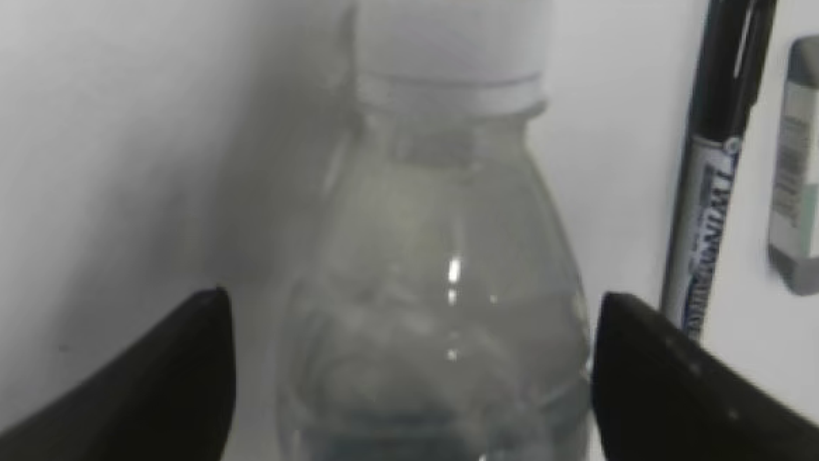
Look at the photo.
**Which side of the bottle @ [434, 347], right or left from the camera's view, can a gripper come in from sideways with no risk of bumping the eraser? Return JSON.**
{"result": "left"}

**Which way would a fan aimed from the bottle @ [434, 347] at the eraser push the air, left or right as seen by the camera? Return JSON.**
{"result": "right"}

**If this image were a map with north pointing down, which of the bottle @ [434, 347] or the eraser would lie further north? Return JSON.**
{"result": "the bottle"}

